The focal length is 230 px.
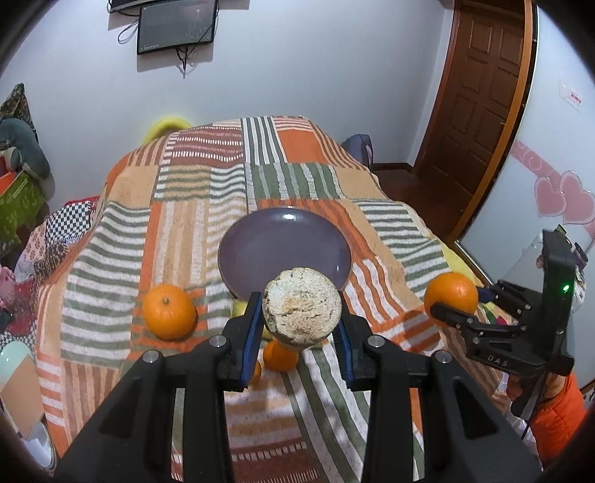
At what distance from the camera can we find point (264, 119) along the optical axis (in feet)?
2.120

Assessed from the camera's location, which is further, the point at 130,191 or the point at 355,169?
the point at 355,169

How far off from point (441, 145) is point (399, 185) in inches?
23.02

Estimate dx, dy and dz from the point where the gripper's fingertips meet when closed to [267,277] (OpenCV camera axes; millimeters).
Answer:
(-41, 16, 172)

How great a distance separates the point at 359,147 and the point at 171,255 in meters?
1.401

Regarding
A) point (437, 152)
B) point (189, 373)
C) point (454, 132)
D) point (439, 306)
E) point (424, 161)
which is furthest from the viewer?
point (424, 161)

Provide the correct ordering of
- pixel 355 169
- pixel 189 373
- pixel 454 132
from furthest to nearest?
pixel 454 132 > pixel 355 169 > pixel 189 373

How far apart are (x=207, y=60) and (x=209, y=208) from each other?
1026mm

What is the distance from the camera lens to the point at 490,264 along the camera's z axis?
1.001 meters

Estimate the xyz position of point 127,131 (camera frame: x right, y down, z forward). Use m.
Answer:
(-0.933, -0.594, 0.884)

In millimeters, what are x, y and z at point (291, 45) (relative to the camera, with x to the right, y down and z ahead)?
(-37, -1107, 948)

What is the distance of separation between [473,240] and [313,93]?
135.5 centimetres

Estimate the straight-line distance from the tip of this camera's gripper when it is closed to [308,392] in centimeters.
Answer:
13.9

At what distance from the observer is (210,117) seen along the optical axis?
1088 mm

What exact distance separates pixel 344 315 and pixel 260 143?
553mm

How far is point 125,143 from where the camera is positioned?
921 mm

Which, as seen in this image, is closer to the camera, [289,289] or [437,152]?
[289,289]

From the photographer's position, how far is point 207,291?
277mm

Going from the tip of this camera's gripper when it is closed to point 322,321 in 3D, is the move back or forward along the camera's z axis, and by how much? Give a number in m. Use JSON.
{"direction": "back", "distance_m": 0.043}

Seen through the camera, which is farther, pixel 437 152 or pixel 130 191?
pixel 437 152

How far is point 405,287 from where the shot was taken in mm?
324

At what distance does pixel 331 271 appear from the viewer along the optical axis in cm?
31.8

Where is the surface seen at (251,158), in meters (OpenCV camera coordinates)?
(-0.110, -0.190, 0.505)

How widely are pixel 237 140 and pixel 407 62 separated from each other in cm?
168.7

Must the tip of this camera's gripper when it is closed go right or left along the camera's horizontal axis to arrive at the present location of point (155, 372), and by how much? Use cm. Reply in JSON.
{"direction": "left", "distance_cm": 4.5}

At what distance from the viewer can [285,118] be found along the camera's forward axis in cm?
68.0

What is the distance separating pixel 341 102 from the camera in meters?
1.352
